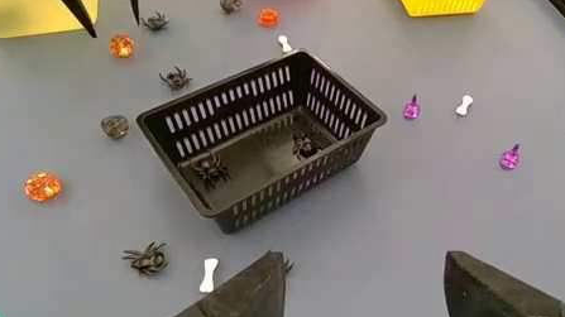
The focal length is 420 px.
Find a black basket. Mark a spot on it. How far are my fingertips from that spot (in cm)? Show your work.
Where the fingertips would meet: at (367, 273), depth ≈ 10.9 cm
Black basket: at (239, 123), depth ≈ 35.3 cm
Forward = object depth - fingertip depth = 35.3 - 10.9 = 24.4 cm
Right of the fingertips ≈ -8.6 cm
Down from the fingertips ≈ -8.7 cm
Total distance = √(forward² + right² + down²) = √(24.4² + (-8.6)² + (-8.7)²) = 27.3 cm
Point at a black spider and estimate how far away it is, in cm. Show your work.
Location: (149, 263)
Edges: (130, 265), (163, 255)
Span in pixels = √((163 - 130)² + (265 - 255)²) = 34 px
Physical span ≈ 2.3 cm
Distance from the camera = focal length × physical span / span in pixels = 420 × 2.3 / 34 = 28.4 cm
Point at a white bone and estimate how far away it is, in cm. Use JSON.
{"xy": [211, 263], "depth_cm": 28.9}
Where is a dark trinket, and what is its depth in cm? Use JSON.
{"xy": [177, 78], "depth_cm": 40.5}
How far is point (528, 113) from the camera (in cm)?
40.2
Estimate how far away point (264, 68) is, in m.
0.340
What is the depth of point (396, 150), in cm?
36.5
